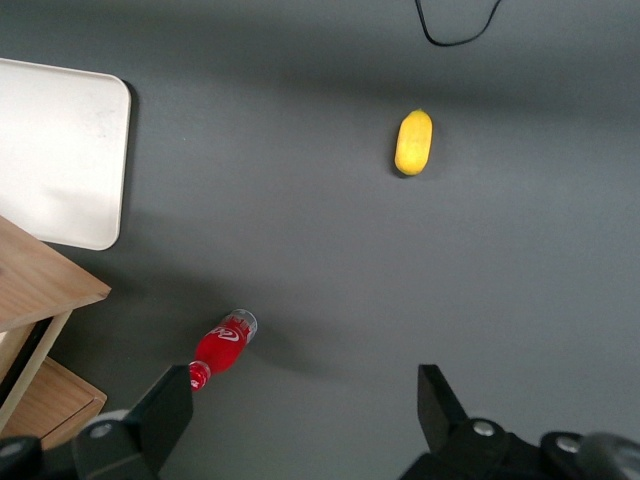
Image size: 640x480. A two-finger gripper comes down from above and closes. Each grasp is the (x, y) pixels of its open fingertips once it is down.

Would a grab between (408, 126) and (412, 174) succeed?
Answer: No

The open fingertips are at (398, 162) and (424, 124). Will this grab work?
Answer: No

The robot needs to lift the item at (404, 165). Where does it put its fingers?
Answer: [[389, 141], [434, 146]]

